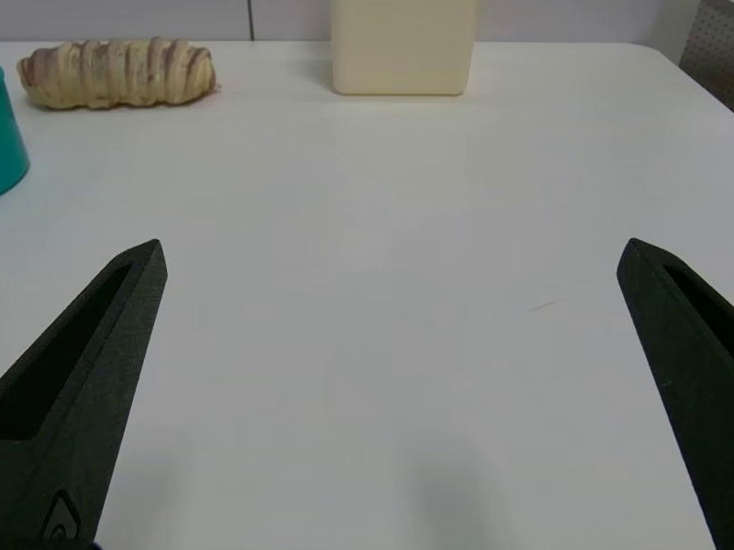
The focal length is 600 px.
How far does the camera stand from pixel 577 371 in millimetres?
260

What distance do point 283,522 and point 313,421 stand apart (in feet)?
0.144

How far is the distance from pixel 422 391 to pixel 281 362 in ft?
0.205

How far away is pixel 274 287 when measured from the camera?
0.983 ft

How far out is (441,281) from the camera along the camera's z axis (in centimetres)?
30.7

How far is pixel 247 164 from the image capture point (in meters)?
0.402

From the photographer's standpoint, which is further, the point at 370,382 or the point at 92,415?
the point at 370,382

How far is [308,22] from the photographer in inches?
23.83

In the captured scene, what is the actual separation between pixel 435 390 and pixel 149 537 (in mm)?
123

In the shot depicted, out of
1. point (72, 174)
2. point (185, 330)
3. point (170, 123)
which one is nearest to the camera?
point (185, 330)

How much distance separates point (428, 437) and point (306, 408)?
0.163 feet

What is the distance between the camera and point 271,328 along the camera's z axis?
0.276m

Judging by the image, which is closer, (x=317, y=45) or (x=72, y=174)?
(x=72, y=174)

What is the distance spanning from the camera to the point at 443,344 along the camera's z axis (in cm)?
27.1

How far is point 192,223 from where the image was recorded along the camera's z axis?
0.343m

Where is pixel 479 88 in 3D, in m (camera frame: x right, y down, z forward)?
(0.095, -0.159, 0.514)

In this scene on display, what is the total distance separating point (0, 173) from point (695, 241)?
411 millimetres

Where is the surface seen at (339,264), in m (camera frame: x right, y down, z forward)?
(-0.015, -0.006, 0.316)

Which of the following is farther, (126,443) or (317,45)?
(317,45)

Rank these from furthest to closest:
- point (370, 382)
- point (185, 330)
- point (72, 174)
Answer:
point (72, 174) → point (185, 330) → point (370, 382)

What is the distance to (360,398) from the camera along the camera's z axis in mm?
245

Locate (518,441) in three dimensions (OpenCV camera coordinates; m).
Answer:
(0.058, 0.064, 0.231)

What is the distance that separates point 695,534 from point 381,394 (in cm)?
12.0
